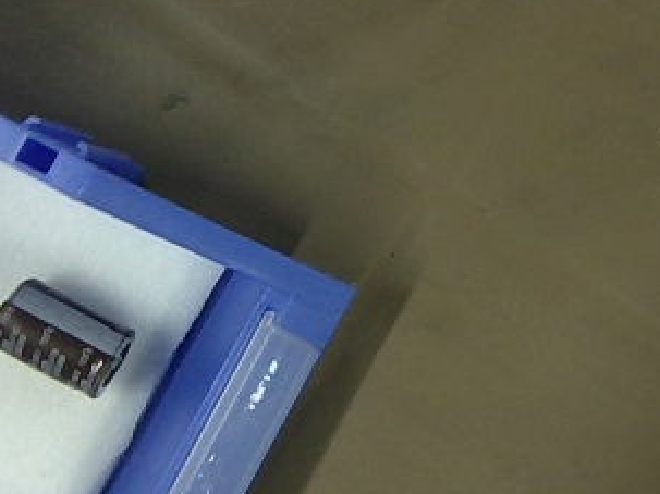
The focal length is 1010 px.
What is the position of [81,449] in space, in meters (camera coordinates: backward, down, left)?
(-0.434, 0.083, 0.101)

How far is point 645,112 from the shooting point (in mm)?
443

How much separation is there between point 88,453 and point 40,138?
0.575 ft

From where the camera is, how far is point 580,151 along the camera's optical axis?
0.444 meters

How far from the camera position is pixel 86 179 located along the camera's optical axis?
0.306 metres

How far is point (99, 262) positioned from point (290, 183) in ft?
0.281

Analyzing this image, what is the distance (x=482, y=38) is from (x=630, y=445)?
0.645ft

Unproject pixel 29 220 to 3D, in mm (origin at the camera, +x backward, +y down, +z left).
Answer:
(-421, -11, 119)

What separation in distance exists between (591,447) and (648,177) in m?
0.125

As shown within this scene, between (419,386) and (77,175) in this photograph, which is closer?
(77,175)

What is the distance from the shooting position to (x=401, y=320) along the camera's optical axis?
449 mm

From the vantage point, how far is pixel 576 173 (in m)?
0.445

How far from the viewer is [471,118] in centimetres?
44.4

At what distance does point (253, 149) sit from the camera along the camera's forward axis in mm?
446

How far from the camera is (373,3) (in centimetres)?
44.2

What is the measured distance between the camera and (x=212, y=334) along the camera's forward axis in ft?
1.398

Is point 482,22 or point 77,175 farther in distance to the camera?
point 482,22

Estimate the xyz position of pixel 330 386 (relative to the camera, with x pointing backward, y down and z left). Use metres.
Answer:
(-0.450, 0.061, -0.001)

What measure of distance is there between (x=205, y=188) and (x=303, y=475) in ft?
0.436

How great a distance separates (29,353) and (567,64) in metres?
0.255
